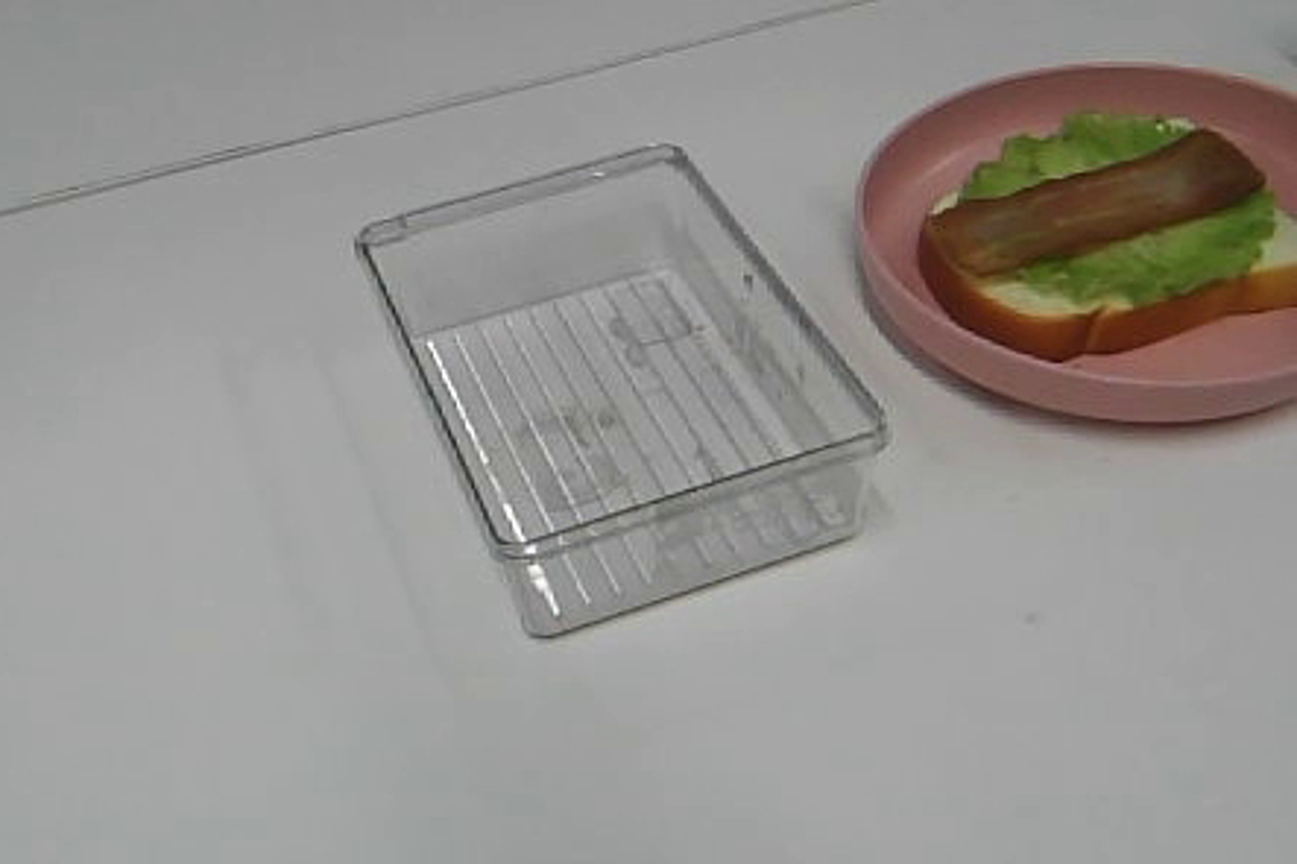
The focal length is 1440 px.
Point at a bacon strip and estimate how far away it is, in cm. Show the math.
Location: (1073, 215)
Edges: (942, 251), (1248, 158)
Size in the image = √((1248 - 942)² + (251 - 158)²) = 320 px
Real size ≈ 12.7 cm
Distance from the camera = focal length · real size / size in the image = 1440 · 12.7 / 320 = 57.1 cm
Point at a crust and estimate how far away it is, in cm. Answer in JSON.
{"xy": [1119, 326], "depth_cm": 52.8}
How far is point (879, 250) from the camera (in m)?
0.58
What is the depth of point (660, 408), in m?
0.54
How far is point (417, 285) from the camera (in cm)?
56.6
